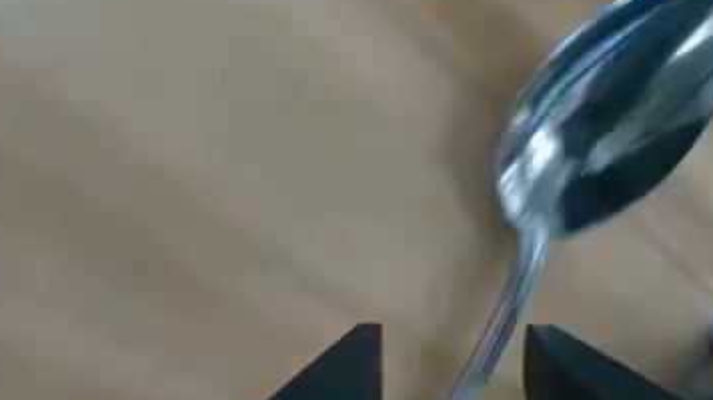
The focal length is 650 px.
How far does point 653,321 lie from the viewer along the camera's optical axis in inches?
6.10

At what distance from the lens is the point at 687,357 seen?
0.527ft

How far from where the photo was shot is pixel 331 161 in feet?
0.428

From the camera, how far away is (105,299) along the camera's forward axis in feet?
0.446

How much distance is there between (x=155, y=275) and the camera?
0.444 feet

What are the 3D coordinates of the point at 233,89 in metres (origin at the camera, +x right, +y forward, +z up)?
(-0.022, 0.123, 0.020)

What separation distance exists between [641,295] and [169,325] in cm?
10.9

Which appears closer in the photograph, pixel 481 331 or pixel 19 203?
pixel 19 203

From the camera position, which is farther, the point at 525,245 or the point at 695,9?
the point at 525,245

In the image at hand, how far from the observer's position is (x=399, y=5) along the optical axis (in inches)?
4.75

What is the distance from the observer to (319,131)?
0.128m

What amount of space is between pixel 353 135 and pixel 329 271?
1.19 inches

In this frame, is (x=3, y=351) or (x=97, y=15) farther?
(x=3, y=351)

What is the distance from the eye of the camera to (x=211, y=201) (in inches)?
5.15

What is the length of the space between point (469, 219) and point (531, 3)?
45 millimetres

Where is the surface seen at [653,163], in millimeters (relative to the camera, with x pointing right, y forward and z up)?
(60, 128, 7)

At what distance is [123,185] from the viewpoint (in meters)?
0.128

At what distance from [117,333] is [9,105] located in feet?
0.164

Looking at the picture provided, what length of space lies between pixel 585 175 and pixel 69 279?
0.347 feet

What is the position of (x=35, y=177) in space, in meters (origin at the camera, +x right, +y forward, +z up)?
(-0.059, 0.125, 0.004)

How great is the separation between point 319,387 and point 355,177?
2.34 inches
